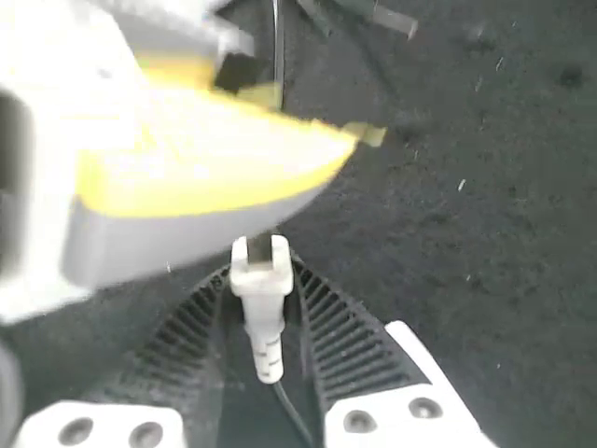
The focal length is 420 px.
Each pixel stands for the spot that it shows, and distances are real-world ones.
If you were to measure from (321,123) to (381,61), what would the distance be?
55 millimetres

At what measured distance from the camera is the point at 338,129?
20.9 centimetres

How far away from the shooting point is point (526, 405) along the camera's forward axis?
0.174 meters

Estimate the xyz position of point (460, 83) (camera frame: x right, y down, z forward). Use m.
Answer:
(0.090, -0.072, 0.230)

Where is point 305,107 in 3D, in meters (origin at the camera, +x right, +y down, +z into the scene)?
(0.006, -0.055, 0.211)

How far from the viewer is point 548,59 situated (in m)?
0.245

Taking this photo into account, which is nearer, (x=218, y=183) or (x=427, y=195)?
(x=218, y=183)

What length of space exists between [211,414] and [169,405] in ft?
0.040

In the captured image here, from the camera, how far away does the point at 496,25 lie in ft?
0.819

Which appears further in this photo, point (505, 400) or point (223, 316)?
point (505, 400)

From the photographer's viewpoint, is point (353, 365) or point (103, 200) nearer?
point (103, 200)

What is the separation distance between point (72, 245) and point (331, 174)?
4.9 cm

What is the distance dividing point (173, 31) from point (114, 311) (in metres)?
0.117

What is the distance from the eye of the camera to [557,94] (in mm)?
236

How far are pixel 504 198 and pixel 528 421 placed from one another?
9.9 centimetres

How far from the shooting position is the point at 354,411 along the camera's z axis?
7.5 cm

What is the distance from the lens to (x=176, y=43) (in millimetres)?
98

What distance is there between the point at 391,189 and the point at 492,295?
65mm

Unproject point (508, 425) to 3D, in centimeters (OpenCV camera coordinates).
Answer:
(8.7, 8.3, 17.1)

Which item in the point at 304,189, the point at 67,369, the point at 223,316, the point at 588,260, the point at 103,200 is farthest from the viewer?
the point at 588,260

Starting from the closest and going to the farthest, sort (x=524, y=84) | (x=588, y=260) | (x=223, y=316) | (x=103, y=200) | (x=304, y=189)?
(x=103, y=200), (x=304, y=189), (x=223, y=316), (x=588, y=260), (x=524, y=84)

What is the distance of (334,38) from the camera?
0.230 m

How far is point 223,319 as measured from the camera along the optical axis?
10.3 cm
